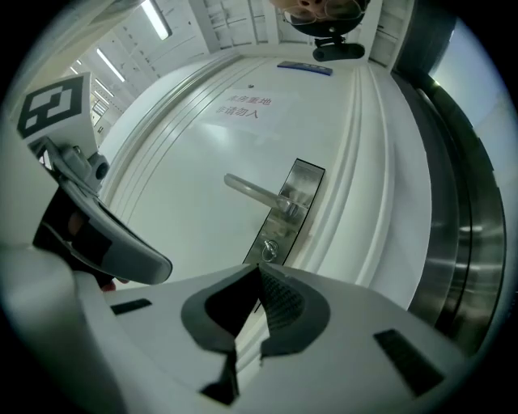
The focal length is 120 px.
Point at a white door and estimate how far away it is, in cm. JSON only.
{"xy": [186, 210], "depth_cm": 28.0}
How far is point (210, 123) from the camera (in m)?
0.37
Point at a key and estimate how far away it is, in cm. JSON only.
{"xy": [269, 250], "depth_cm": 21.6}
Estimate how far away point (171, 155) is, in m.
0.35
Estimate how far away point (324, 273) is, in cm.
16.2
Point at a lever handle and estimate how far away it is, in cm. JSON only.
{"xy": [252, 191], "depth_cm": 20.1}
